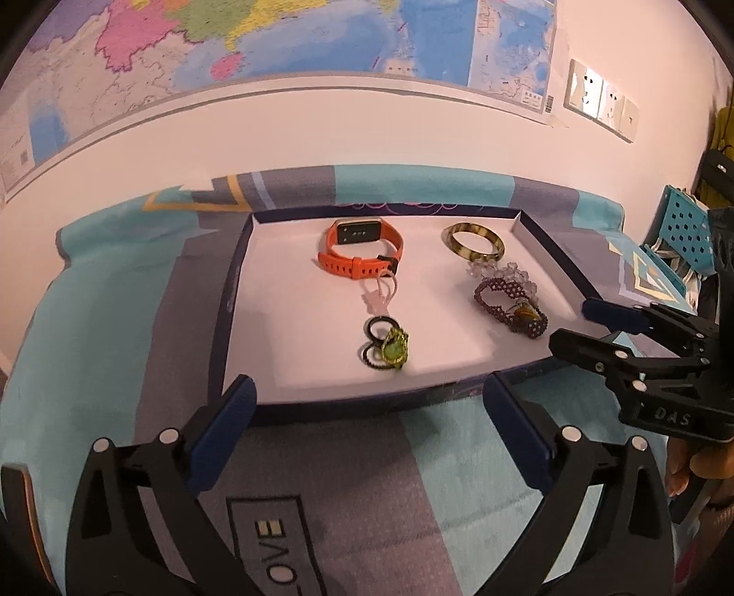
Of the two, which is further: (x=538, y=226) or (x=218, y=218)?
(x=218, y=218)

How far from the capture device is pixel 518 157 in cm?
33.6

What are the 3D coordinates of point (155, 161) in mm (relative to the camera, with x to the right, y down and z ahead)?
(-255, -162, 237)

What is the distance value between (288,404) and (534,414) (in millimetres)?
101

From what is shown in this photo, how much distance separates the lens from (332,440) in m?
0.137

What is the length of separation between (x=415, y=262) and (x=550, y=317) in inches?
5.19

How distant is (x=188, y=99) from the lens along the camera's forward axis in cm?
20.4

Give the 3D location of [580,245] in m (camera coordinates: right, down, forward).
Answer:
(0.293, -0.070, 0.307)

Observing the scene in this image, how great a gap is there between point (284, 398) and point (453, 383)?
0.093 m

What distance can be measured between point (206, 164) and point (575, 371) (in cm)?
41.9

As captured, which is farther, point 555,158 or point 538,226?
point 555,158

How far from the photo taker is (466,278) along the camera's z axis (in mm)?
236

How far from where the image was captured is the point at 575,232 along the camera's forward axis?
329mm

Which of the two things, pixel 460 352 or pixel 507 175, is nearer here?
pixel 460 352

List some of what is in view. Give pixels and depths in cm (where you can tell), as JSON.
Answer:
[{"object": "cloth", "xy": [138, 321], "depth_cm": 17.5}, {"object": "orange watch", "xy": [363, 257]}, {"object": "green charm", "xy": [396, 350], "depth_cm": 16.9}, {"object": "bangle", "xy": [473, 240]}, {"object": "clear beads", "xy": [505, 275]}, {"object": "tray", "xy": [234, 294], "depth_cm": 17.7}]

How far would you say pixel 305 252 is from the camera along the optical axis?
0.243m

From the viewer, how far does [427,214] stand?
0.276 meters

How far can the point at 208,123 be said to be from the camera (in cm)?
23.2
